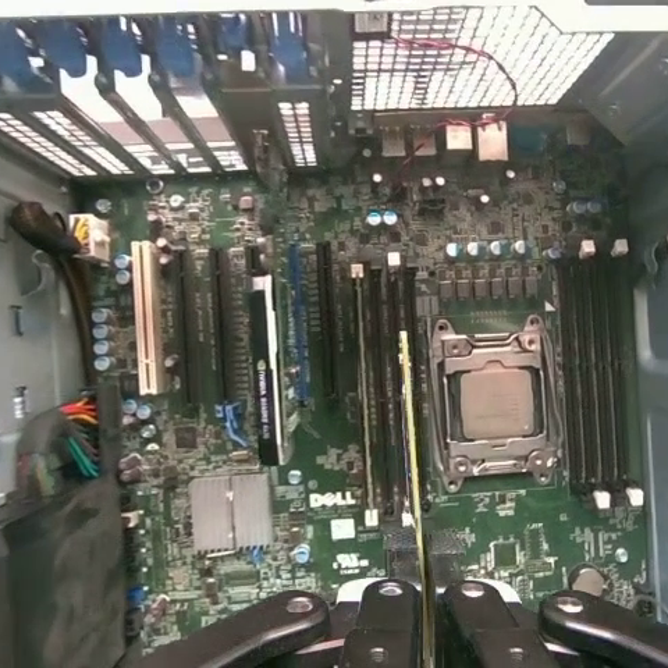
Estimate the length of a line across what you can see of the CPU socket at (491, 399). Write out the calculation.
True size ≈ 8.3 cm
Endpoints: (487, 335), (497, 474)
Size in the image = √((497 − 487)² + (474 − 335)²) = 139 px
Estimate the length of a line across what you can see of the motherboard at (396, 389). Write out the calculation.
True size ≈ 30.1 cm
Endpoints: (124, 414), (632, 369)
Size in the image = √((632 − 124)² + (414 − 369)²) = 510 px
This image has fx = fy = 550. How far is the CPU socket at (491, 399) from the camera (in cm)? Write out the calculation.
Distance = focal length × true size / size in the image = 550 × 8.3 / 139 = 32.8 cm
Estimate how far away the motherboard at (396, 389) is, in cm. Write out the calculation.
Distance = focal length × true size / size in the image = 550 × 30.1 / 510 = 32.5 cm
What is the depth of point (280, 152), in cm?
27.6
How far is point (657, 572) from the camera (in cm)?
33.3
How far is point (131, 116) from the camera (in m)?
0.236
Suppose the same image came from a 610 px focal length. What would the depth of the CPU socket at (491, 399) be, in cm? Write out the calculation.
Distance = focal length × true size / size in the image = 610 × 8.3 / 139 = 36.4 cm
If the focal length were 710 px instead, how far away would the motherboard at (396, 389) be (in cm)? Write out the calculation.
Distance = focal length × true size / size in the image = 710 × 30.1 / 510 = 41.9 cm
